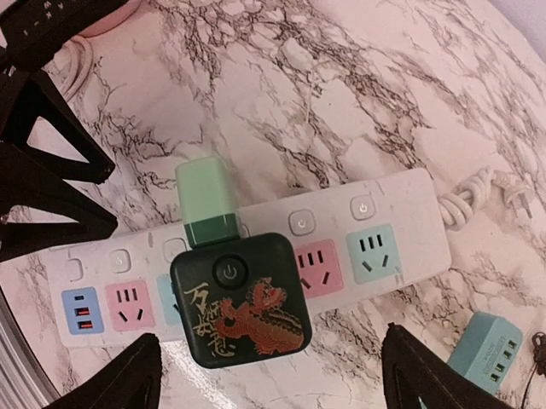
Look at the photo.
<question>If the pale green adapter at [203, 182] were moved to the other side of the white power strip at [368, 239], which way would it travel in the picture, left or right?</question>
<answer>right</answer>
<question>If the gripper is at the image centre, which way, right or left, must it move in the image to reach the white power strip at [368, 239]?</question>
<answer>right</answer>
